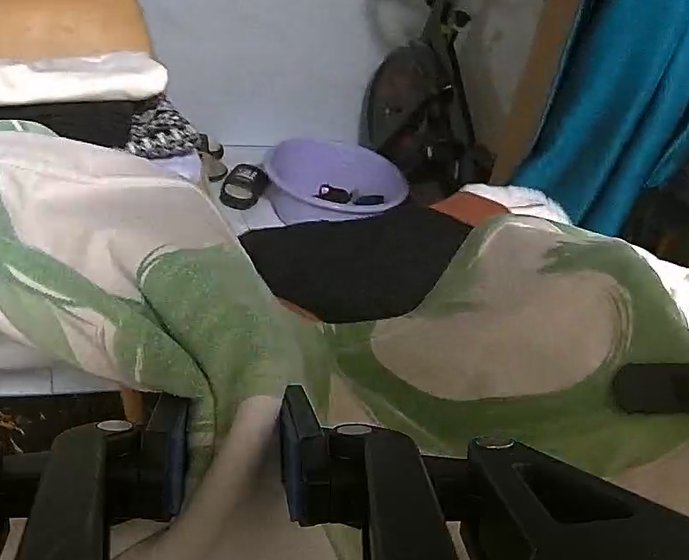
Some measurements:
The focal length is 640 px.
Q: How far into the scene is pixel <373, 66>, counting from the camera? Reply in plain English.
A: It's about 2.33 meters away.
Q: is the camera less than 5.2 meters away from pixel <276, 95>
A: Yep
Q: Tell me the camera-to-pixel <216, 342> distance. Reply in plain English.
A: Roughly 0.14 meters.
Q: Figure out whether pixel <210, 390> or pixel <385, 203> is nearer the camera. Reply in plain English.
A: Pixel <210, 390> is in front.
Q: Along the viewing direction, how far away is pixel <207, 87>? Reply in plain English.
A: Approximately 2.16 meters.
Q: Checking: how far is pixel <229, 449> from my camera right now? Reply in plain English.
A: Roughly 0.12 meters.
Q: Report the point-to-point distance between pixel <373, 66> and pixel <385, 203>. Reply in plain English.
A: 0.62 meters
